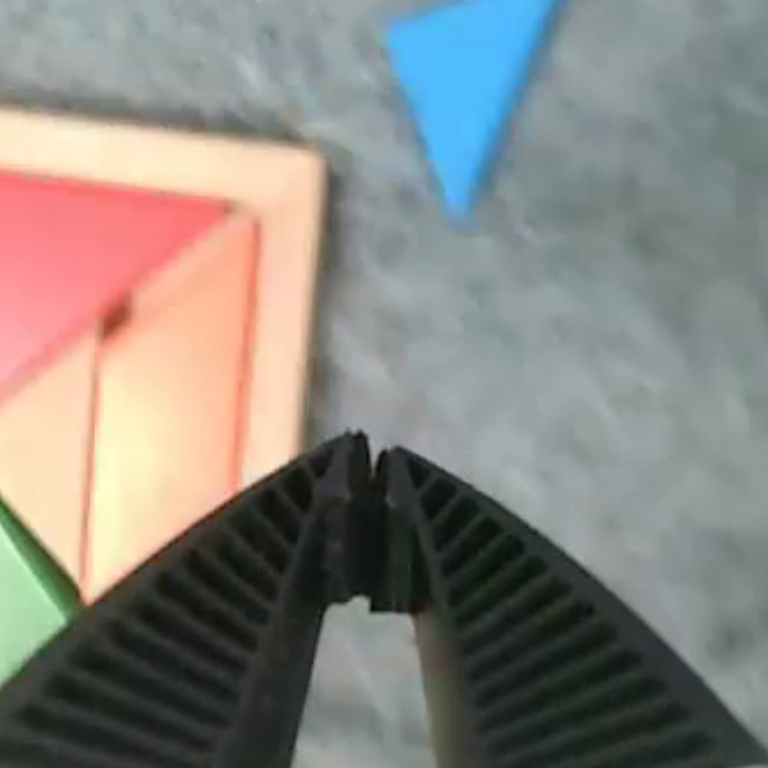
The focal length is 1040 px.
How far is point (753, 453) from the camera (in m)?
0.20
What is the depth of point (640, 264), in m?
0.20
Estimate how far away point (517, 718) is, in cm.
8.6
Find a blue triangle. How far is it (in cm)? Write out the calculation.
Location: (476, 65)
Edges: (386, 32), (523, 93)
Size in pixels = sqrt((523 - 386)^2 + (93 - 32)^2) = 150 px
Real size ≈ 2.7 cm
Distance from the camera = focal length * real size / size in pixels = 1040 * 2.7 / 150 = 18.7 cm
